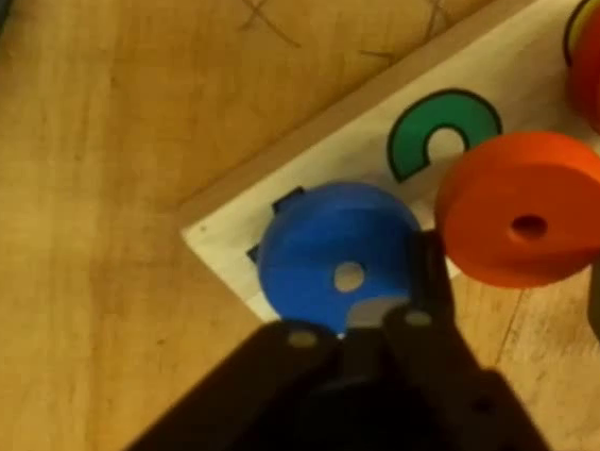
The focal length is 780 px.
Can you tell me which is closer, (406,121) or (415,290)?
(415,290)

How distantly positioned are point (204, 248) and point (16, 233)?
0.041 m

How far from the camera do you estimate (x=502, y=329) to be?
227 millimetres

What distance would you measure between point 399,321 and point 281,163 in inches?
2.17

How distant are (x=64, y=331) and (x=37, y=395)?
0.022 m

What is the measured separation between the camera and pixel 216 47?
0.162 meters

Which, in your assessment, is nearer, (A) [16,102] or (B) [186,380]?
(A) [16,102]

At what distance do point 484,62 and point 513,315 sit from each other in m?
0.091

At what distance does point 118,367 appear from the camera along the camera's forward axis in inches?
8.11

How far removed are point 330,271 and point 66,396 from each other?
0.083 m

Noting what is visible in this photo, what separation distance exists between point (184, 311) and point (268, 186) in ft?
0.157

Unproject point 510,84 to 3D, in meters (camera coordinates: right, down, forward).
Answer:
(0.046, -0.031, 0.164)

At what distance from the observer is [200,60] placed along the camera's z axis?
163 millimetres

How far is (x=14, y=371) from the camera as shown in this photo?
20.0cm

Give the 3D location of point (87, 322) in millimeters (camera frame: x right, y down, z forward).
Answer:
(-51, 23, 196)

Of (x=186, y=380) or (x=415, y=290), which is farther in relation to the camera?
(x=186, y=380)

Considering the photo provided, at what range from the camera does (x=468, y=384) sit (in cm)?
10.1

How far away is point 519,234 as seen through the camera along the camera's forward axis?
6.11 inches

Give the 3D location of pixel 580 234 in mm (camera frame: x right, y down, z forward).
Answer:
(57, 2, 154)

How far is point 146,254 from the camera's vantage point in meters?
0.188

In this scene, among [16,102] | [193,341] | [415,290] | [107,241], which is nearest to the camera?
[415,290]

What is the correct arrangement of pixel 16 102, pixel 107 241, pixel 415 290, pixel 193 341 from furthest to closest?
pixel 193 341 → pixel 107 241 → pixel 16 102 → pixel 415 290

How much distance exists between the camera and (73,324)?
19.5cm
